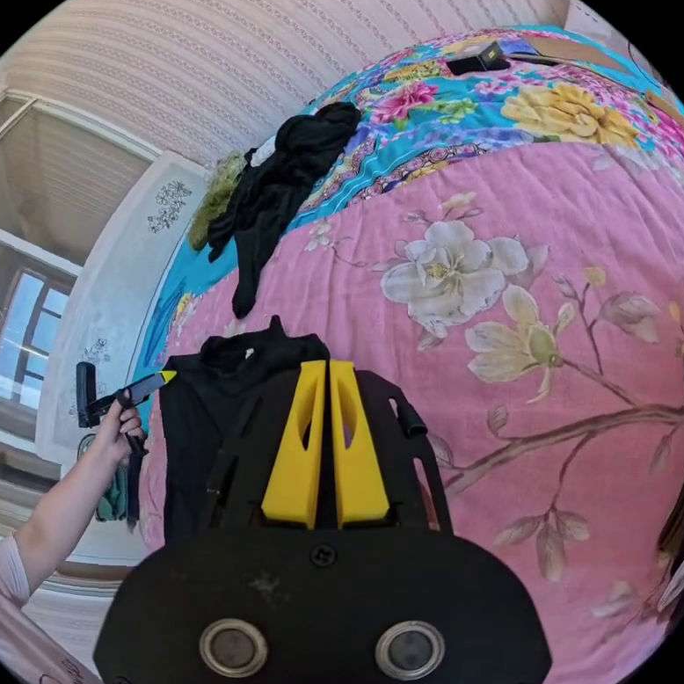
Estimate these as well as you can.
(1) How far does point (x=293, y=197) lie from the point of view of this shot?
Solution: Approximately 17 in.
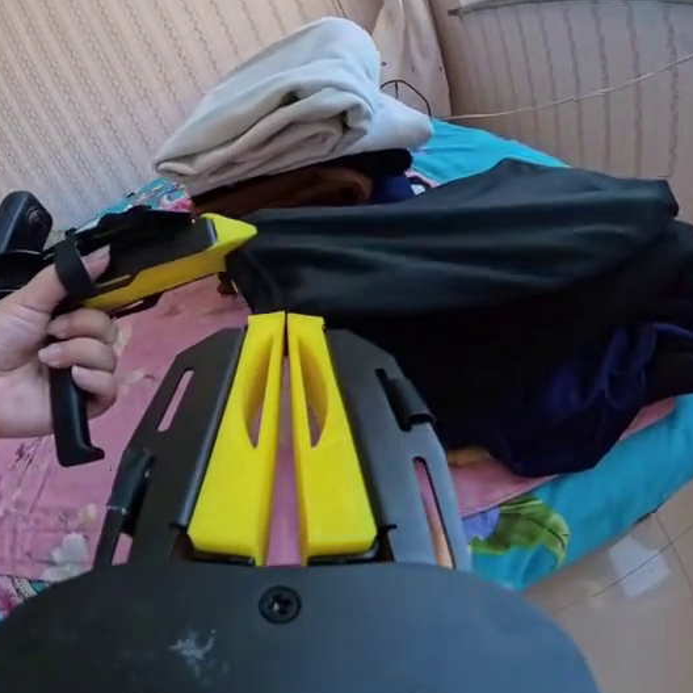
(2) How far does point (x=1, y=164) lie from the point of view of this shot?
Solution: Approximately 50 in.
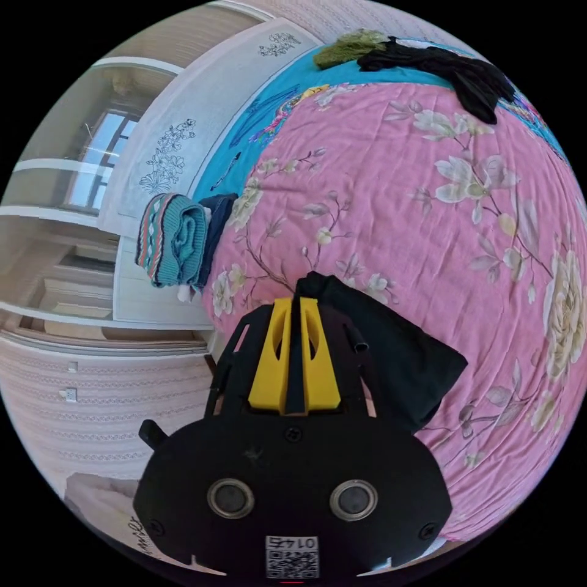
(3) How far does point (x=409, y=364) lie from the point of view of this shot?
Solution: Approximately 6 in.
